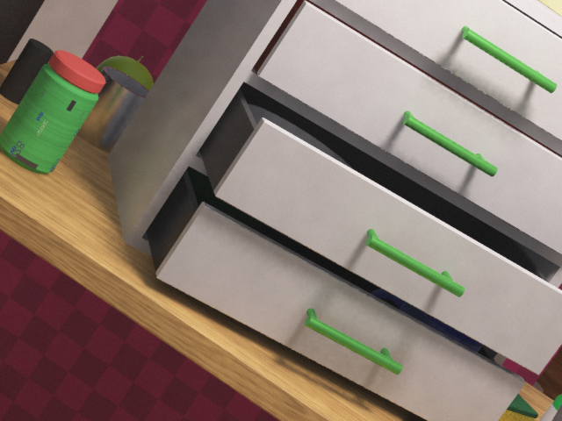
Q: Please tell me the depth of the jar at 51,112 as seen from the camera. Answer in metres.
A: 1.63 meters
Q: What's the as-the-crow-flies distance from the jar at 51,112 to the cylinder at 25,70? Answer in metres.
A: 0.21 meters
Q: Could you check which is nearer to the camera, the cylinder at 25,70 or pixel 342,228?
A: pixel 342,228
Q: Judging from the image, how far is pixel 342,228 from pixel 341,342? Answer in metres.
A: 0.11 meters
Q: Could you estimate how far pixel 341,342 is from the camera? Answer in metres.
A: 1.57 meters
